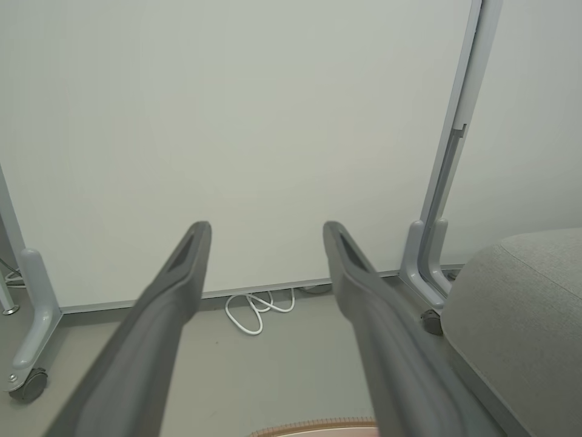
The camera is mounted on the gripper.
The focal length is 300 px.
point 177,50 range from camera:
0.524 m
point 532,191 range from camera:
0.898 m
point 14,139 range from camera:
0.517 m
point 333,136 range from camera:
0.674 m
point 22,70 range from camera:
0.474 m
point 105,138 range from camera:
0.557 m
